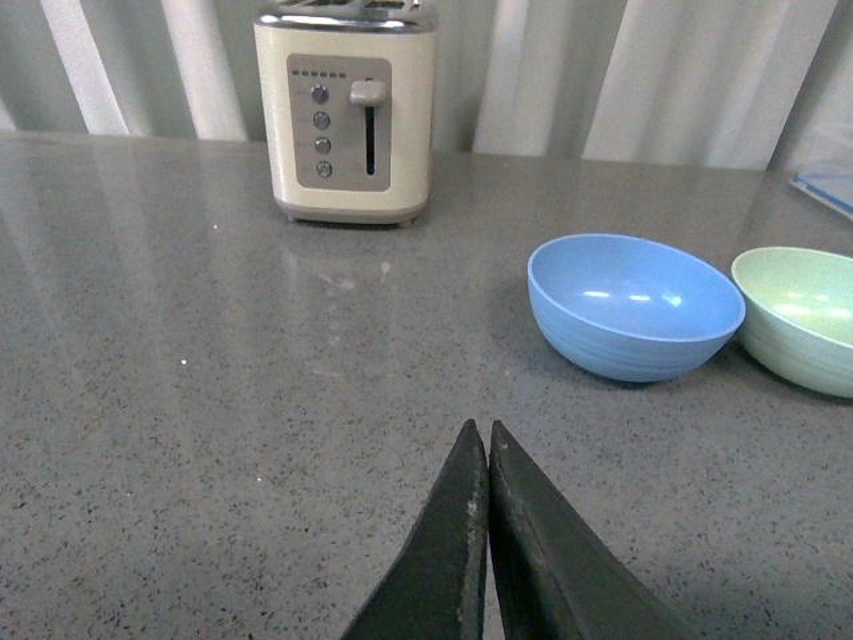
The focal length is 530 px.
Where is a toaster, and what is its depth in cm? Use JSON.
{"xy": [345, 112], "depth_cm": 44.8}
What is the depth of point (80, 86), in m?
0.720
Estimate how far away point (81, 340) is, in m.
0.359
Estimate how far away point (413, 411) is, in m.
0.313
